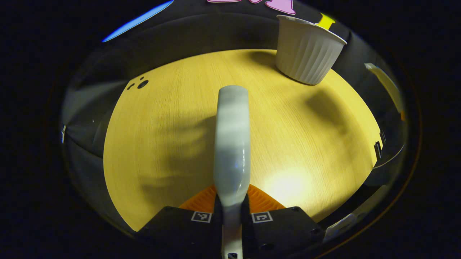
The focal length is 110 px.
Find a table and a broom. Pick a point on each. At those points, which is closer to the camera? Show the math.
Table: at (162, 118), depth ≈ 22.6 cm
Broom: at (232, 144), depth ≈ 10.0 cm
Depths: 10.0 < 22.6
Answer: broom
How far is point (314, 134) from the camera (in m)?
0.194
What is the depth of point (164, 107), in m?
0.241
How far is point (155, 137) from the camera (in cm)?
20.7
